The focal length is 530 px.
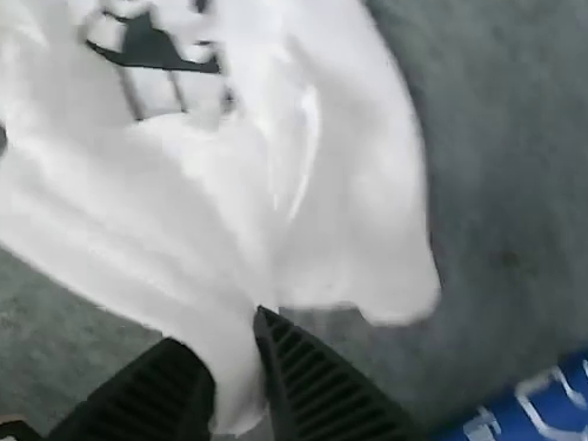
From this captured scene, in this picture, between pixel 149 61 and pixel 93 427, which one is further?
pixel 149 61

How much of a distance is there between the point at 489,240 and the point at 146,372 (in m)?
0.221

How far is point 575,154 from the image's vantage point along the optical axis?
0.275 meters

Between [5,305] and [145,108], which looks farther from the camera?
[5,305]

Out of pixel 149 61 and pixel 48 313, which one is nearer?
pixel 149 61

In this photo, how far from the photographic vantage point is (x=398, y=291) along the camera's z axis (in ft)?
0.861

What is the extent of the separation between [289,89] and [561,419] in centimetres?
22.8

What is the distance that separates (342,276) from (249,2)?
129 mm

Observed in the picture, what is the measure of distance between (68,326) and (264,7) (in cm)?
17.4

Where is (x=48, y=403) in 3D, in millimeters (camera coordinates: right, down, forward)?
(-122, 91, 261)

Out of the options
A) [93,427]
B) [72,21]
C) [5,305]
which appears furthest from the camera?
[5,305]

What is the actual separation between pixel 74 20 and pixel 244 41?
6.9 centimetres

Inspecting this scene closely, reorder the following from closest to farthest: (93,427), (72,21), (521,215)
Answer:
(93,427), (72,21), (521,215)

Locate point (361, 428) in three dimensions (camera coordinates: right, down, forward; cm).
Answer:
(1.1, 3.5, 8.9)

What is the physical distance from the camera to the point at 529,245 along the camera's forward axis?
0.928 ft

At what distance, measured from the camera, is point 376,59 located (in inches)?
9.42

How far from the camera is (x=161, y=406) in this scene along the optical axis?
0.308 ft

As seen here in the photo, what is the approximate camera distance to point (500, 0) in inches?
9.80

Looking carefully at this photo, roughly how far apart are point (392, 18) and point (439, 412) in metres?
0.210

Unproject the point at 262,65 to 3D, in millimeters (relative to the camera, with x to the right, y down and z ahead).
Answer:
(-13, -66, 227)

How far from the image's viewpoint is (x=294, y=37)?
0.762 ft

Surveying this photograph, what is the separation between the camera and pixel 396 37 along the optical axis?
246 millimetres

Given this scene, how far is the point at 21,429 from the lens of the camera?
0.262 m
